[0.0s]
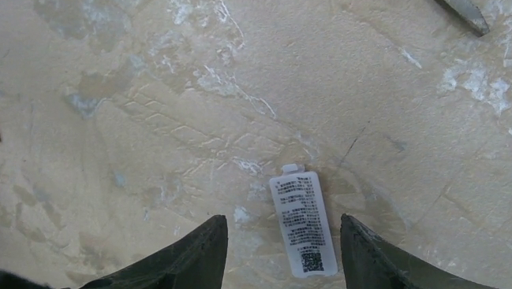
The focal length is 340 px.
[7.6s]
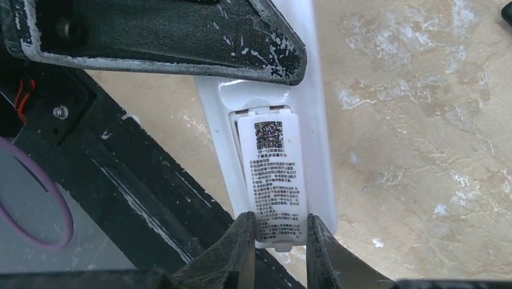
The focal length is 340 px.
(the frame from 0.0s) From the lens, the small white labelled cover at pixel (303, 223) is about 7 inches away.
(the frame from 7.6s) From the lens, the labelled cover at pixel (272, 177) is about 5 inches away.
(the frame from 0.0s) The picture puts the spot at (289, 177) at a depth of 6 inches.
